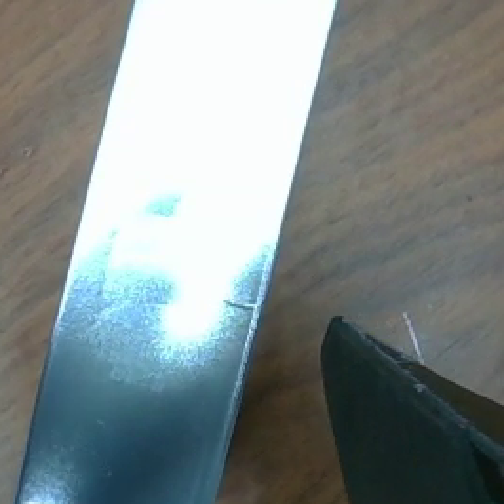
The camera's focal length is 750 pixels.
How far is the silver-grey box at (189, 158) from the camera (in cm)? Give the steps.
Real span ≈ 3.6 cm
Edges: (101, 137), (291, 184)
Span in the image = √((291 - 101)² + (184 - 137)²) = 196 px
Depth = focal length · real span / span in the image = 750 · 3.6 / 196 = 13.8 cm
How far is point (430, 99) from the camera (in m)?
0.176
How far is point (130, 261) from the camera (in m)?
0.138
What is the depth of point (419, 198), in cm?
17.6
